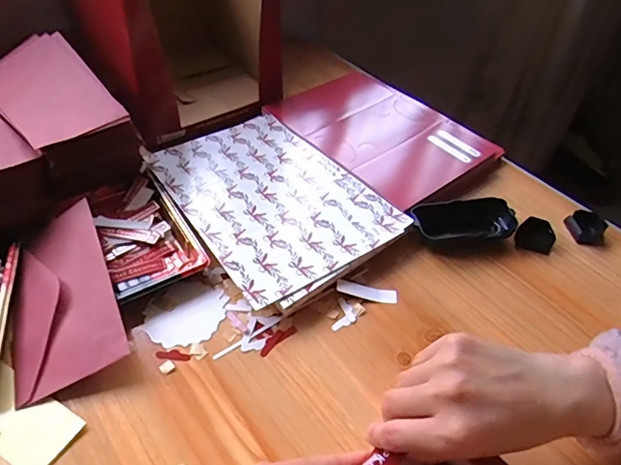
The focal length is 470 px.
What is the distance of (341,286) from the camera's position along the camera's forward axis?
44.7cm

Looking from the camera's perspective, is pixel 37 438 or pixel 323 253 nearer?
pixel 37 438

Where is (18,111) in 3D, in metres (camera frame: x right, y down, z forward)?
(-0.295, -0.123, 0.496)

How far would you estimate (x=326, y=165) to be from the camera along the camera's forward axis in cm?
55.6

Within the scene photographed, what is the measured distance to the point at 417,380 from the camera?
0.31 meters

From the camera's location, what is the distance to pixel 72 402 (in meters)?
0.38

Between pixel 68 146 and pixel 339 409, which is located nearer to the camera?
pixel 339 409

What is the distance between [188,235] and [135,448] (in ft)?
0.65

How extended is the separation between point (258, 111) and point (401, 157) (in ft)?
0.67

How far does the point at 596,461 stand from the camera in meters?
0.35

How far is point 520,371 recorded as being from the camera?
301mm

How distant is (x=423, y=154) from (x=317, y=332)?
28.8 centimetres

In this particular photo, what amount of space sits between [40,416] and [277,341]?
0.18 metres

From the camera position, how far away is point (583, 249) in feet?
1.65

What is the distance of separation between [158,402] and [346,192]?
0.919ft

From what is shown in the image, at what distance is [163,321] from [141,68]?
11.39 inches

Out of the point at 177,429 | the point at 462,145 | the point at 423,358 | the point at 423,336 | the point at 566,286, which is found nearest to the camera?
the point at 423,358

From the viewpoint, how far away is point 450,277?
1.548ft

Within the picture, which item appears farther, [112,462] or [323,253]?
[323,253]

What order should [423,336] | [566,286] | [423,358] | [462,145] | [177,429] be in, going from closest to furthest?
[423,358], [177,429], [423,336], [566,286], [462,145]

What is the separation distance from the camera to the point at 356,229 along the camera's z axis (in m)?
0.48

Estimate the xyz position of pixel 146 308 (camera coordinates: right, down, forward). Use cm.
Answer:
(-14.9, 6.9, 43.8)

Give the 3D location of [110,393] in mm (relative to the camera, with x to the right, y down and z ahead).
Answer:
(-157, 127, 382)
